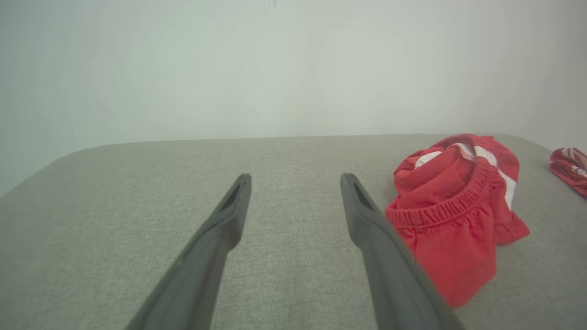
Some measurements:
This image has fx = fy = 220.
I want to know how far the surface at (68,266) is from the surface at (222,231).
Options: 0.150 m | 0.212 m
0.212 m

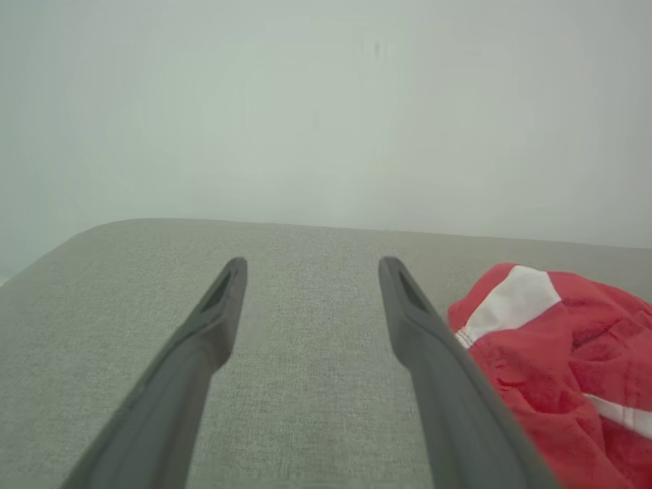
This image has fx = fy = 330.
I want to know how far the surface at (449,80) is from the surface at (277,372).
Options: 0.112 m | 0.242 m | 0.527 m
0.527 m

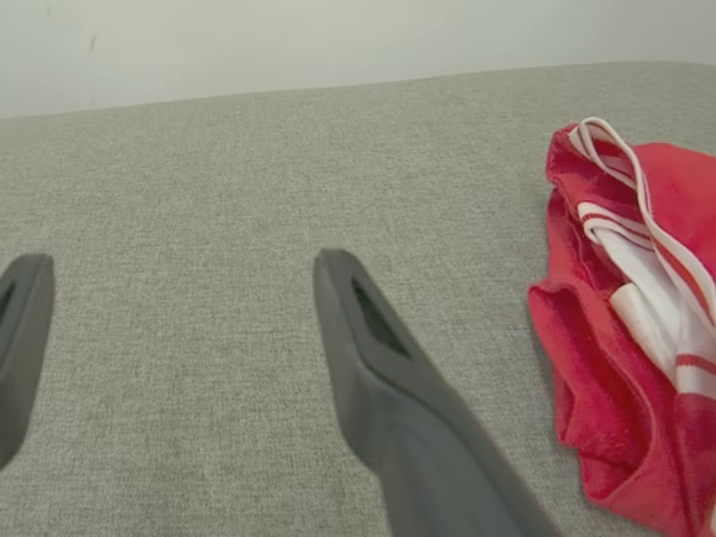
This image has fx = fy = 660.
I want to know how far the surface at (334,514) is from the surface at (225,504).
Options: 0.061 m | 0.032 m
0.032 m

